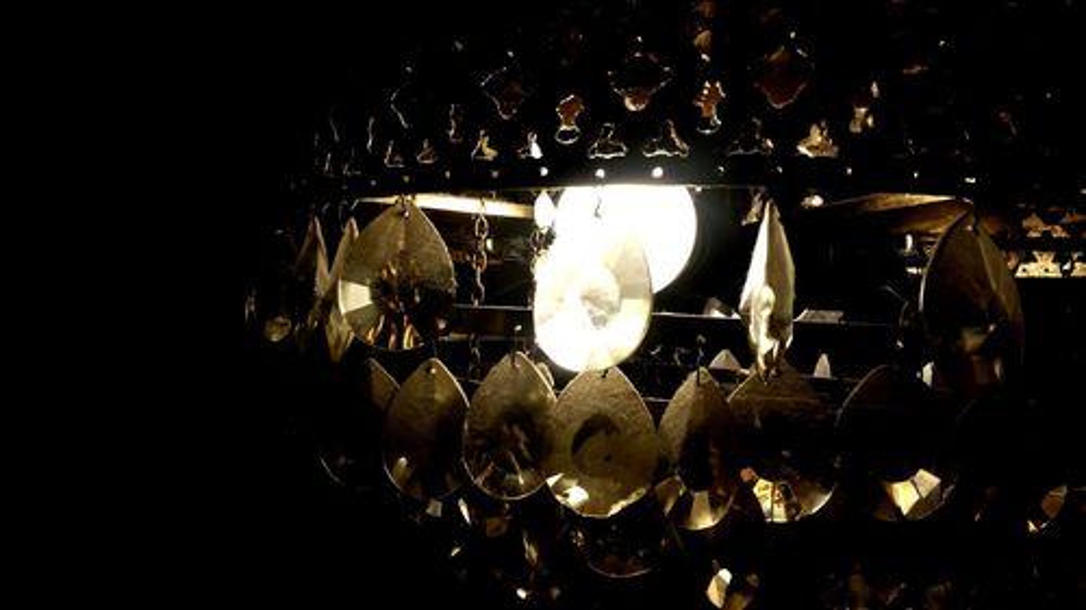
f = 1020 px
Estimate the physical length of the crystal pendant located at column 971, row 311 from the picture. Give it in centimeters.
5.6 cm
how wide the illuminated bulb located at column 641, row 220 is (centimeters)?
5.9 cm
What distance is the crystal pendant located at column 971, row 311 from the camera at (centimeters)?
32.2 cm
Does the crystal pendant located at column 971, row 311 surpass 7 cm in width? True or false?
False
